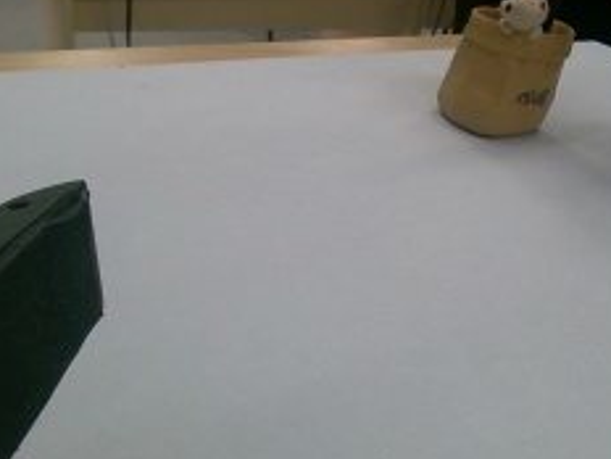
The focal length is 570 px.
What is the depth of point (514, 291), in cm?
26.6
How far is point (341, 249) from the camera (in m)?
0.274
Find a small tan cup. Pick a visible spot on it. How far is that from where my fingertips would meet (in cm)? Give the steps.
Where the fingertips would meet: pixel (372, 205), depth ≈ 11.2 cm
Small tan cup: pixel (504, 69), depth ≈ 38.8 cm
Forward = object depth − fingertip depth = 38.8 − 11.2 = 27.6 cm
Right of the fingertips ≈ 11.5 cm
Down from the fingertips ≈ -8.7 cm
Total distance = √(forward² + right² + down²) = √(27.6² + 11.5² + (-8.7)²) = 31.1 cm
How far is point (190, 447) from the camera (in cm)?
17.7
